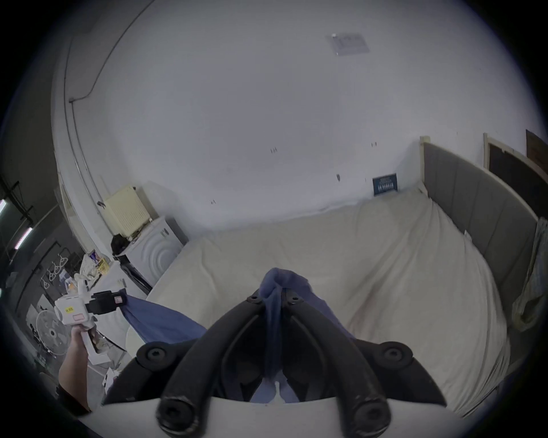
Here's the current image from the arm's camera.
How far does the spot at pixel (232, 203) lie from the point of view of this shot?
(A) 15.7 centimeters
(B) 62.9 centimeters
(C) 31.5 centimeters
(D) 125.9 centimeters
D
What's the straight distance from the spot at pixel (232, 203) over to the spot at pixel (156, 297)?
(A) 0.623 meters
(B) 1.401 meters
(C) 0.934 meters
C
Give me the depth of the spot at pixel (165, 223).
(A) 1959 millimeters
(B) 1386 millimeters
B
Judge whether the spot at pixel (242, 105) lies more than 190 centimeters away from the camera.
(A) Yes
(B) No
B
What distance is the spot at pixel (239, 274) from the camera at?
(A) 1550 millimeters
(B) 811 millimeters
B
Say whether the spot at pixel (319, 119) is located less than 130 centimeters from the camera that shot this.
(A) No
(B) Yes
B
